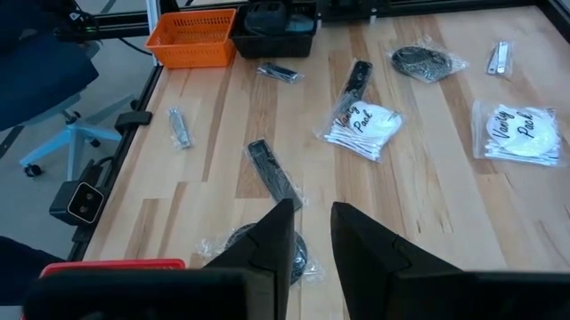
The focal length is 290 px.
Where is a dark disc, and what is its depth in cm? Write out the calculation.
Position in the image: (420, 62)
Endpoints: (393, 53), (451, 72)
Span in the image = √((451 − 393)² + (72 − 53)²) = 61 px
Actual span ≈ 9.8 cm
Distance from the camera = focal length × actual span ÷ span in the image = 290 × 9.8 ÷ 61 = 46.6 cm
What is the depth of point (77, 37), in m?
0.65
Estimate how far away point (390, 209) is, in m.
0.35
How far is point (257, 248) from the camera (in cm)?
6.6
